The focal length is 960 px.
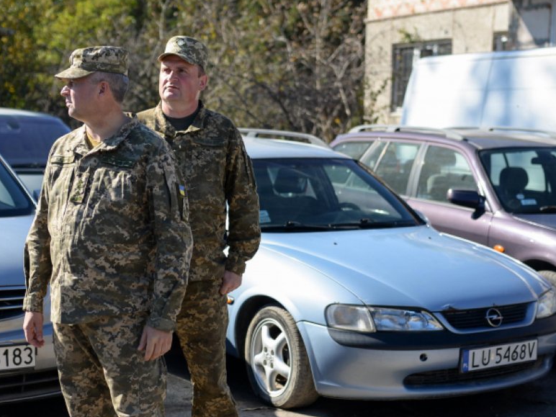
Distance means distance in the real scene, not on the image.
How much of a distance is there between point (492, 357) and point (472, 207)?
2.11m

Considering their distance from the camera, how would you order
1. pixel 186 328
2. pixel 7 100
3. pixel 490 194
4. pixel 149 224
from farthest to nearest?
1. pixel 7 100
2. pixel 490 194
3. pixel 186 328
4. pixel 149 224

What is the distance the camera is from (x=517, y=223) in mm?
7131

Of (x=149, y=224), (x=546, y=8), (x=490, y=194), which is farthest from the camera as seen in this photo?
(x=546, y=8)

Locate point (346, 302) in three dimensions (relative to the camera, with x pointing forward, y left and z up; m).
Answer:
(5.20, -0.36, -0.50)

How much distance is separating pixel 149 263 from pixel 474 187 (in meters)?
4.68

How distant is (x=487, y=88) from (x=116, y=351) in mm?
8191

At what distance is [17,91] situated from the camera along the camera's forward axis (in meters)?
20.2

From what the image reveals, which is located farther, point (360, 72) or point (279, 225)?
point (360, 72)

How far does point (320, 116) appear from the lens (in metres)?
16.7

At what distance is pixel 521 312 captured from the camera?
556cm

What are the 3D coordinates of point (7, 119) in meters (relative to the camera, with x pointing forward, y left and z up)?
(9.99, 2.85, 0.94)

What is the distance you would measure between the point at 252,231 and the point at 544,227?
135 inches

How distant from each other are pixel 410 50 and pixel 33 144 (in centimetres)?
1149

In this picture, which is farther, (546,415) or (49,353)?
(546,415)

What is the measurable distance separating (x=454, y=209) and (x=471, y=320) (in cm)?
245

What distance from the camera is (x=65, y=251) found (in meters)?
3.34

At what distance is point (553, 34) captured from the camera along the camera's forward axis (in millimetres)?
15364

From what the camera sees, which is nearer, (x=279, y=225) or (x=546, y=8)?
(x=279, y=225)

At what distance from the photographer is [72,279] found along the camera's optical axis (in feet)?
10.8

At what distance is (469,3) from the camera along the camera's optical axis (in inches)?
720

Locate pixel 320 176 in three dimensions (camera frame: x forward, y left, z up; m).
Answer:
(6.58, -0.28, 0.22)

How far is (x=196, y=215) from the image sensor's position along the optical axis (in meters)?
4.13
